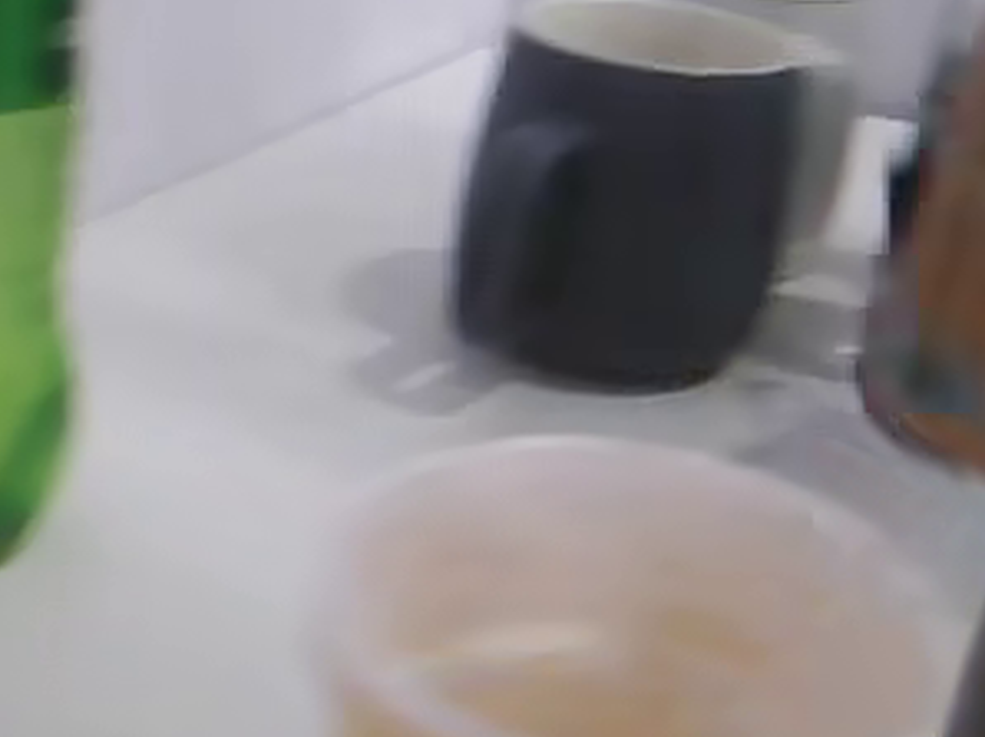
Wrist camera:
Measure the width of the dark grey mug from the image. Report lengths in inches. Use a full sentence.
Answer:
The dark grey mug measures 3.5in across.
